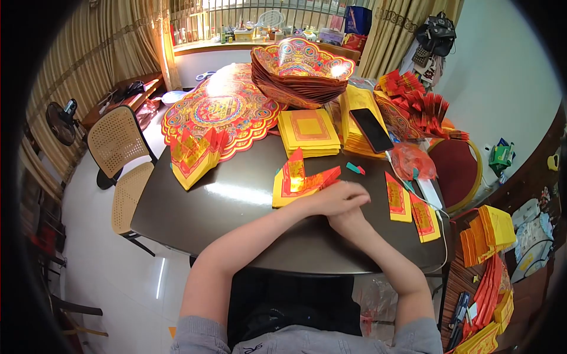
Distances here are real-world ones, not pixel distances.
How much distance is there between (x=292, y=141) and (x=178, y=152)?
337mm

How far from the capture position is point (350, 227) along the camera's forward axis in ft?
1.149

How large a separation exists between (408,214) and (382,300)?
32.12 inches

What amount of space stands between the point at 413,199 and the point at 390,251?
0.832 ft

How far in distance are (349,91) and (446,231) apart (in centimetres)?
64.1

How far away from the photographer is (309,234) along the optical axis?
43.5cm

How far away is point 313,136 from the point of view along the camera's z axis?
0.541 meters

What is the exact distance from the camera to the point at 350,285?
588 mm

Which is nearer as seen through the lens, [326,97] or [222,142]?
[222,142]

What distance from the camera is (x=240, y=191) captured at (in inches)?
93.95

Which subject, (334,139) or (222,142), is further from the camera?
(334,139)

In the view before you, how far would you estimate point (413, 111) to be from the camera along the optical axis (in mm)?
589

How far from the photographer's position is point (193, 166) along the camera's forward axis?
429 millimetres

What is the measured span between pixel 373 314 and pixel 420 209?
84.2 cm

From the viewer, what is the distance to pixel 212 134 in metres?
0.448

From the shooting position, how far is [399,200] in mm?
486

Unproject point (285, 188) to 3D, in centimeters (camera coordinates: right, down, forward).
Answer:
(-2.6, 2.0, 45.6)

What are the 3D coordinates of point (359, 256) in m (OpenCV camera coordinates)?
(0.162, 0.195, 0.418)

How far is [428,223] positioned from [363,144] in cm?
33.0

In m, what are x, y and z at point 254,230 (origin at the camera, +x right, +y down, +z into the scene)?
(-0.074, 0.088, 0.307)
